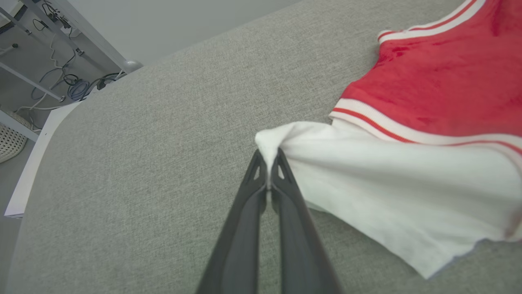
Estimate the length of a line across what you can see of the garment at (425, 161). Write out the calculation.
True size ≈ 14.0 cm
Edges: (379, 49), (464, 253)
Size in the image = sqrt((464 - 379)^2 + (253 - 49)^2) = 221 px
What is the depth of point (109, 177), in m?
0.179
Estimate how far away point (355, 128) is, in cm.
13.2
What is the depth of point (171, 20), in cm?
42.8
